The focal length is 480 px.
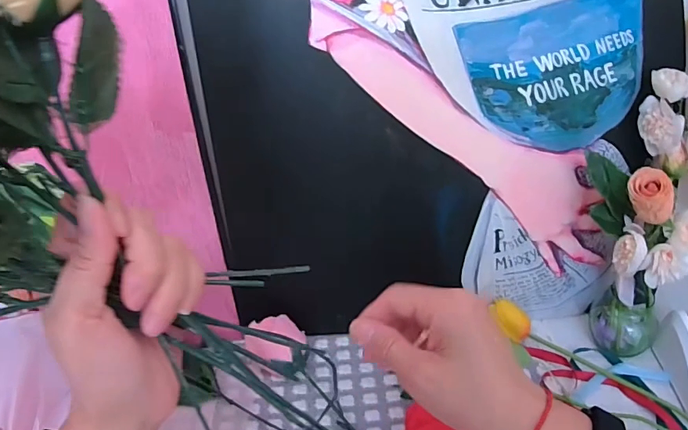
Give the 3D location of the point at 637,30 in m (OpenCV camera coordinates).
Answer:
(0.276, -0.175, 0.361)

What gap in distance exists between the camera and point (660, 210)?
32.6 centimetres

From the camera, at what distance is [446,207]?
422 millimetres

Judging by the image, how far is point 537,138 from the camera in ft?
1.30

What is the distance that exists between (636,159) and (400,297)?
0.29 meters

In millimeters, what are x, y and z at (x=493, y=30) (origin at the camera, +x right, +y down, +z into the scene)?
(126, -152, 363)

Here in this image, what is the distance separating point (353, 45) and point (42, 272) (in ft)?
0.94

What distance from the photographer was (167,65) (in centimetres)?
36.2

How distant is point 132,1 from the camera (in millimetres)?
341

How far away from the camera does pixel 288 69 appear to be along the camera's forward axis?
0.37 meters

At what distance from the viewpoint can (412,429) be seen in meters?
0.31

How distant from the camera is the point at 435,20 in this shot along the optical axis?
0.36 metres

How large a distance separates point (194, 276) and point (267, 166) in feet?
0.69

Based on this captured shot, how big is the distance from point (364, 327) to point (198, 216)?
211 millimetres

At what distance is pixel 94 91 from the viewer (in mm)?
161

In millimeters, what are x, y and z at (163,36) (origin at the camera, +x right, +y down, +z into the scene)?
(-140, -149, 354)

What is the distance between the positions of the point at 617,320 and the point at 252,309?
362mm

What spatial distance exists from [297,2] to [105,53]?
0.23 m
